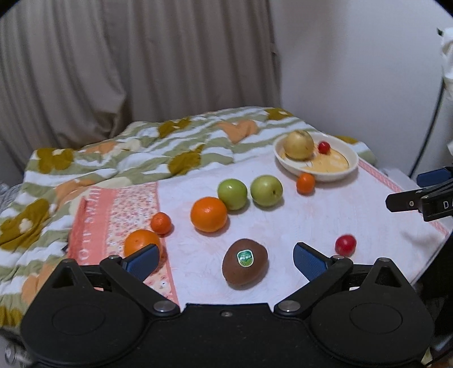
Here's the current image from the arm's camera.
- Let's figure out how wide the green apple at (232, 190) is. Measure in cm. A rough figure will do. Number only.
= 5
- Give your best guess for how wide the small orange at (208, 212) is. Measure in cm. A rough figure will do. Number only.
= 6
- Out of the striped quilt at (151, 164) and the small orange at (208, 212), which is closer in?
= small orange
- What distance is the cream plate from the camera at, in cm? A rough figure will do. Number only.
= 38
